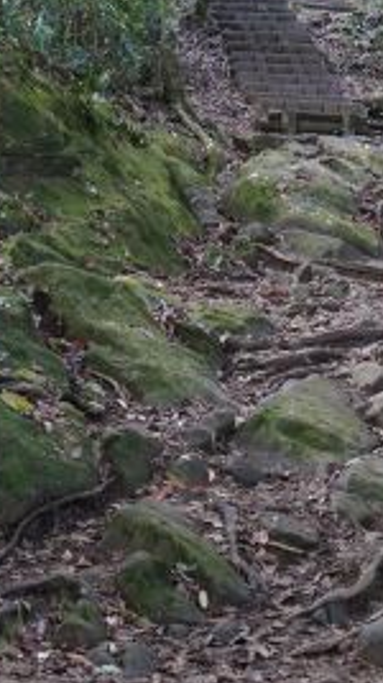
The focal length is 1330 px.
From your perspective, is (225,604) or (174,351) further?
(174,351)

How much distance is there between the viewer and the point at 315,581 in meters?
6.10

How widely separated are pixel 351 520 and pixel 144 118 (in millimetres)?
8120

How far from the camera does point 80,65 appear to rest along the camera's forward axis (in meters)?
12.9

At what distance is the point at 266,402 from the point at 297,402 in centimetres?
18

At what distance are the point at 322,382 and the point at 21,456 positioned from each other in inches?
101

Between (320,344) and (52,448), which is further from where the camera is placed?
(320,344)

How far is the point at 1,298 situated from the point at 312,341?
252cm

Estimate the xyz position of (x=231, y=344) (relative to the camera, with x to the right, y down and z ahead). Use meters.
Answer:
(0.27, 0.02, 9.04)

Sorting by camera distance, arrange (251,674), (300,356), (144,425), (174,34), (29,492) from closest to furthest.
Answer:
(251,674) → (29,492) → (144,425) → (300,356) → (174,34)

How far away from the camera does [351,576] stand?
6.10m

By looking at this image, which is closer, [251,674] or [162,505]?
[251,674]

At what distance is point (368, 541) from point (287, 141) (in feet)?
30.7

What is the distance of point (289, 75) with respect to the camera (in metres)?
18.6

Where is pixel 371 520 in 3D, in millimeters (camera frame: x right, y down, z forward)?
(897, 885, 6721)

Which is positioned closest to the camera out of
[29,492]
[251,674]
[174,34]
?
[251,674]

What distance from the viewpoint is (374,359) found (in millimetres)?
8909

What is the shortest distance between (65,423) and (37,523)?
73cm

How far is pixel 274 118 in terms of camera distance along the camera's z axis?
16.4 meters

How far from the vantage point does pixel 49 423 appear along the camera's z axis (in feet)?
21.6

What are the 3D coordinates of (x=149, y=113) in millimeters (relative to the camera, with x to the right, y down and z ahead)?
(-464, -2473, 14437)

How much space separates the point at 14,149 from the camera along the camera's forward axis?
9.58 m

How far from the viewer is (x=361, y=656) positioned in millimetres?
5290
